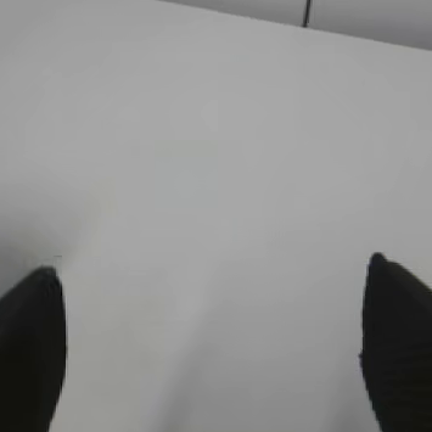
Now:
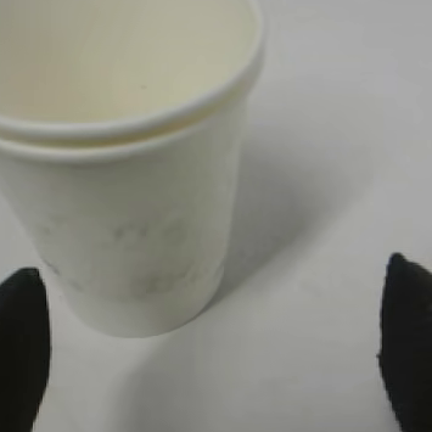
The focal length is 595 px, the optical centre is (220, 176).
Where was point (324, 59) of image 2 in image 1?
[40, 146]
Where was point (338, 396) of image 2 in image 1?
[78, 395]
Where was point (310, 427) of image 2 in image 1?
[61, 422]
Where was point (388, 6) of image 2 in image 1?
[86, 93]
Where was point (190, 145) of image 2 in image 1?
out of view
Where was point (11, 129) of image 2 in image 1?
out of view
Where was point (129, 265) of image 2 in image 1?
out of view
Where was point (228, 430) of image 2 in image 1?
out of view
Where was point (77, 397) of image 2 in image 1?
out of view
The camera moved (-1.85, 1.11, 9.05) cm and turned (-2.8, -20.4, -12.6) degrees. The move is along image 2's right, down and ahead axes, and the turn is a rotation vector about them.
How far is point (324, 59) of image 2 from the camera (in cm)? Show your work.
Match in image 1: (40, 146)
Lens distortion: small
With the camera's turn undone = (40, 146) rotated by (2.8, 20.4, 12.6) degrees = (269, 104)
Parallax in x = 269 − 324 = -55 px
Pixels from centre = 269 − 220 = 49 px
Depth = (focal length × move right − pixels from centre × move ahead) ÷ parallax = (595 × (-1.85) − 49 × 9.05) ÷ (-55) = (-1100.75 − 443.45) ÷ (-55) = -1544.2 ÷ (-55) = 28.1 cm
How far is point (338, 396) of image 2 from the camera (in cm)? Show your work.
Match in image 1: (78, 395)
Lens distortion: small
With the camera's turn undone = (78, 395) rotated by (2.8, 20.4, 12.6) degrees = (253, 344)
Parallax in x = 253 − 338 = -85 px
Pixels from centre = 253 − 220 = 33 px
Depth = (focal length × move right − pixels from centre × move ahead) ÷ parallax = (595 × (-1.85) − 33 × 9.05) ÷ (-85) = (-1100.75 − 298.65) ÷ (-85) = -1399.4 ÷ (-85) = 16.5 cm
